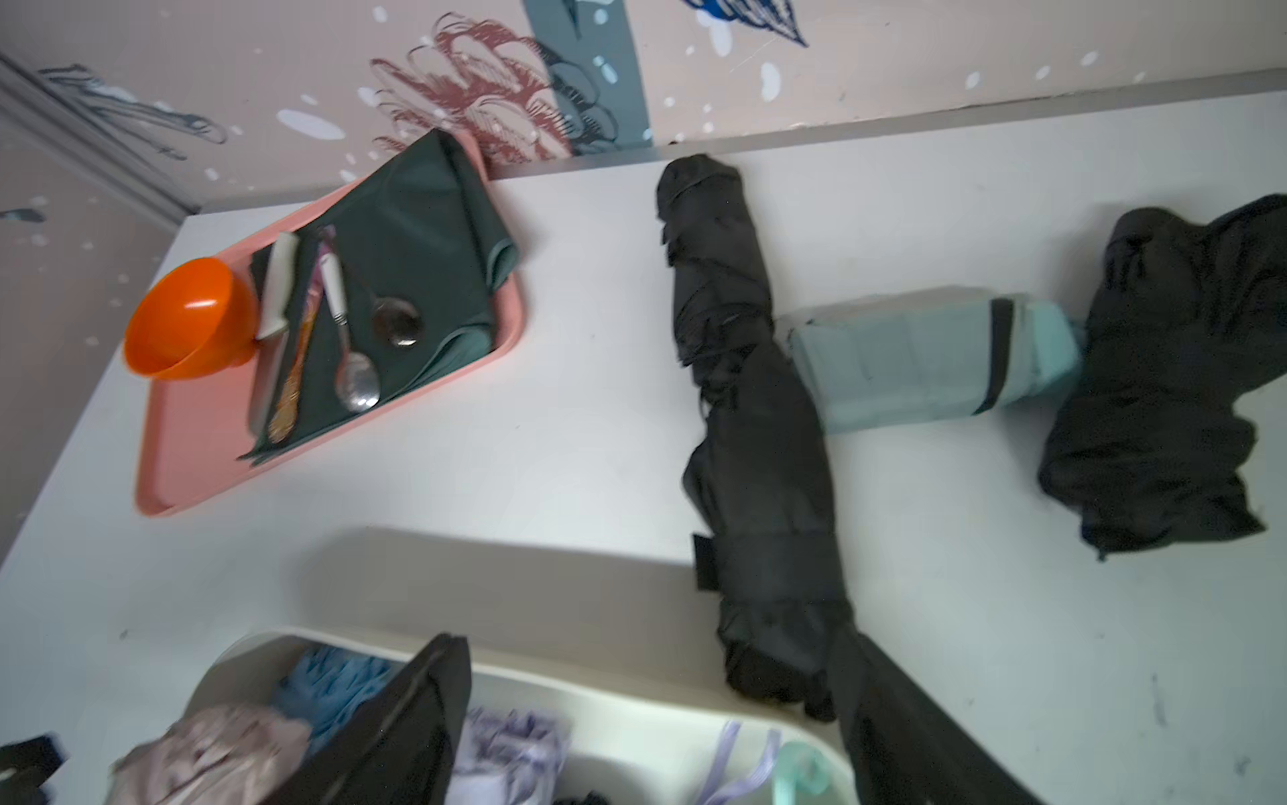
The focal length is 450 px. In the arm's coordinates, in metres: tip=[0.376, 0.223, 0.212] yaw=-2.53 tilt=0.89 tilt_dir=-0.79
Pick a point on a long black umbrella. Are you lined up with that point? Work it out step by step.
Long black umbrella: at (752, 431)
Where the gripper would land if lowered straight down: (714, 625)
Gap right in the image: about 0.029 m
Gap up in the image: about 0.093 m
Image right, in the arm's axes = (cos(yaw), sin(yaw)) = (cos(-2.53), sin(-2.53)) = (-0.819, -0.574)
Image up, in the arm's axes = (-sin(yaw), cos(yaw)) = (0.574, -0.819)
Move = gap right * image right + gap up * image up = 0.029 * (-0.819, -0.574) + 0.093 * (0.574, -0.819) = (0.030, -0.093) m
Target = tip + move = (0.376, 0.223) + (0.030, -0.093) = (0.406, 0.130) m
Distance to move = sqrt(0.030^2 + (-0.093)^2) = 0.098 m
Lined up (within 0.02 m)? 0.098 >= 0.02, so no
